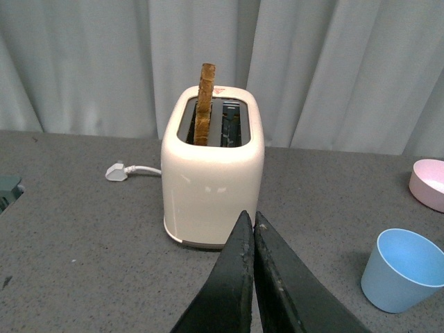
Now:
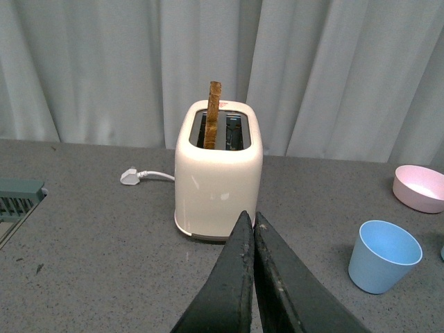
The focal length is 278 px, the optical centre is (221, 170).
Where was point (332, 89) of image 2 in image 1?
[344, 73]
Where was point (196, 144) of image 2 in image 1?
[186, 139]
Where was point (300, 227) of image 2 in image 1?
[305, 230]
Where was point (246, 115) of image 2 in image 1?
[246, 103]
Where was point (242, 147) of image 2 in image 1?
[240, 142]
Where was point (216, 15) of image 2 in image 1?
out of view
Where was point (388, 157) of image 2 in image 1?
[403, 149]
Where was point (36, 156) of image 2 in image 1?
[15, 148]
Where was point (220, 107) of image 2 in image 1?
[215, 94]
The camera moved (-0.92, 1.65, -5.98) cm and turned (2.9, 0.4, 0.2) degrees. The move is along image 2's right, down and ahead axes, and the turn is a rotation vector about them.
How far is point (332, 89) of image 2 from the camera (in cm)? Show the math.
In image 1: (344, 73)
Lens distortion: small
Without the rotation = (344, 73) rotated by (-2.9, -0.4, -0.2) degrees = (339, 88)
Shift in x = 339 - 332 = 7 px, too small to triangulate
Estimated depth ~ 59.0 cm
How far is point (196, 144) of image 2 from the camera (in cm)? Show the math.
In image 1: (186, 139)
Lens distortion: small
Without the rotation = (186, 139) rotated by (-2.9, -0.4, -0.2) degrees = (184, 153)
Shift in x = 184 - 196 = -12 px
Pixels from centre = 184 - 221 = -37 px
Depth = (focal length * move right - pixels from centre * move ahead) / shift = (278 * (-0.92) - (-37) * (-5.98)) / (-12) = (-255.76 - 221.26) / (-12) = -477.02 / (-12) = 39.8 cm
